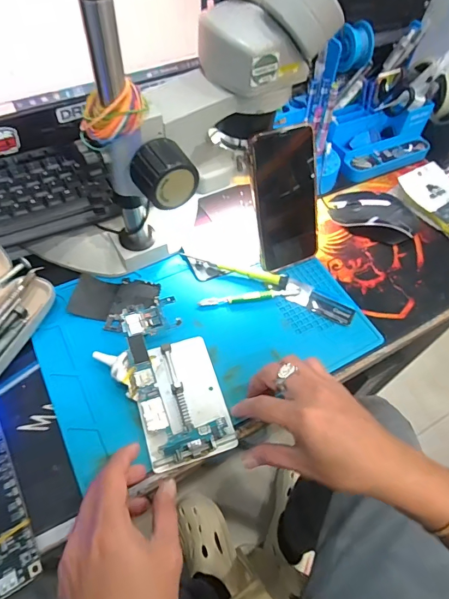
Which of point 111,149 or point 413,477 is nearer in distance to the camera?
point 413,477

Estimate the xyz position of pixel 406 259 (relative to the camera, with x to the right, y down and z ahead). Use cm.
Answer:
(23.4, -5.1, 51.1)

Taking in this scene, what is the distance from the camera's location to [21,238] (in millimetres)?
436

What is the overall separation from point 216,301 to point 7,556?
29.2 cm

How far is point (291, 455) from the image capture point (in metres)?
0.341

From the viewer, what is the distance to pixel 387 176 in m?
0.599

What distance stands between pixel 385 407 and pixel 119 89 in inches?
22.54

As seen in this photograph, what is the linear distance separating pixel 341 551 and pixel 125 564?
355 millimetres

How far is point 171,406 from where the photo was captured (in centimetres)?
39.0

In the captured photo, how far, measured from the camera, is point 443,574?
452mm

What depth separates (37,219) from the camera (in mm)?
445

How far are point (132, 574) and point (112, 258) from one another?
0.314m

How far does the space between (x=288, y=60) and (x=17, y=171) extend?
13.00 inches

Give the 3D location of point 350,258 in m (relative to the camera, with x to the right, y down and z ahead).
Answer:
(0.161, -0.053, 0.509)

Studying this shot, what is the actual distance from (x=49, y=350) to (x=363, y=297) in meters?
0.357

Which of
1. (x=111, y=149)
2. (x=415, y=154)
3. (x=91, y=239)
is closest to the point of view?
(x=111, y=149)

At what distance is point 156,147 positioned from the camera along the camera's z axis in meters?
0.341

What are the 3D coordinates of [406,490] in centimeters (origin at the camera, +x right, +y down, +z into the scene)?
(14.2, 14.9, 31.2)

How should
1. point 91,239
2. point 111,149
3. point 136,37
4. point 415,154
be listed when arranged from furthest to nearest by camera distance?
point 415,154 → point 136,37 → point 91,239 → point 111,149

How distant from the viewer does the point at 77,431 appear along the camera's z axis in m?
0.372

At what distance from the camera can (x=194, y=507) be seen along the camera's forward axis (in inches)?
35.37

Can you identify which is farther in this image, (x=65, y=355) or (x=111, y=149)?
(x=65, y=355)

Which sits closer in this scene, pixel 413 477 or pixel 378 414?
pixel 413 477
